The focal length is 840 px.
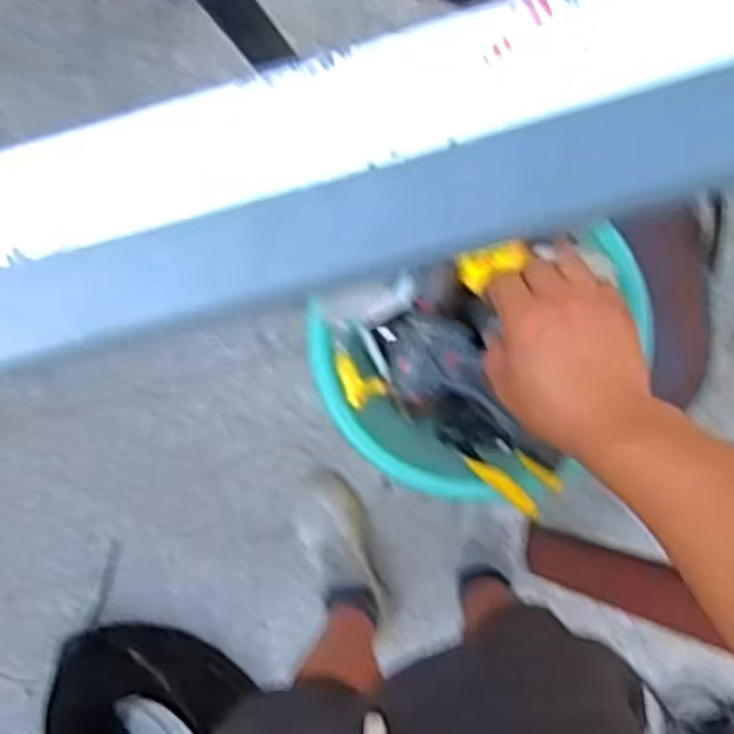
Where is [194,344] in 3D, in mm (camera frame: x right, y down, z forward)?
(-288, -37, 1400)

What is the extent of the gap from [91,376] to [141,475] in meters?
0.189

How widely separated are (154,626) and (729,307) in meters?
1.074

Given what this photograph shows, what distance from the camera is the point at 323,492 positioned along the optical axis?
137.8 cm

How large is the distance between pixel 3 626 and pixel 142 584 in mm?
274

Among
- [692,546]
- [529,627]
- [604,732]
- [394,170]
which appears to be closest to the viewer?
[394,170]

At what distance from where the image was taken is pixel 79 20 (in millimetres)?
1465

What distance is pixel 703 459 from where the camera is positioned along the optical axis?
1.463ft

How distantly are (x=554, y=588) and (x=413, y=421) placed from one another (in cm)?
60.9

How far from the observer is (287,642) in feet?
4.556

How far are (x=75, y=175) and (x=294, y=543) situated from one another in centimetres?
123.4

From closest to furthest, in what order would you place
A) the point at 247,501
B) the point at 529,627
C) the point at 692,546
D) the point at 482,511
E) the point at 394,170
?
the point at 394,170
the point at 692,546
the point at 529,627
the point at 482,511
the point at 247,501

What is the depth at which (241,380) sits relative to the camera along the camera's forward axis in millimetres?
1406

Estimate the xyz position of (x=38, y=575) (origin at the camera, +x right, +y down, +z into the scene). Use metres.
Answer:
(-0.576, 0.366, 1.463)

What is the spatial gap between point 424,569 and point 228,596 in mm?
345

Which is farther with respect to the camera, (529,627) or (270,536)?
(270,536)

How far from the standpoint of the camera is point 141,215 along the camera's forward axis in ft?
0.692

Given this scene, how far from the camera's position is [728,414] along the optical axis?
4.184ft

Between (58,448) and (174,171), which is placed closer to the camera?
(174,171)

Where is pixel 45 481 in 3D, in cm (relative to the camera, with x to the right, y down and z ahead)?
(-56.2, 20.1, 146.0)

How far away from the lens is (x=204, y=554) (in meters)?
1.431

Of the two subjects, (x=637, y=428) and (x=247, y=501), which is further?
(x=247, y=501)

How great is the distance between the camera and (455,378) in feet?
2.640
